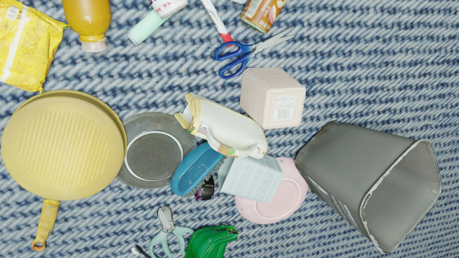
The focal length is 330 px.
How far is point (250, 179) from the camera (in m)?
0.642
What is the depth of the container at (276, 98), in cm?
62.6
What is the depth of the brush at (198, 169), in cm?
65.6
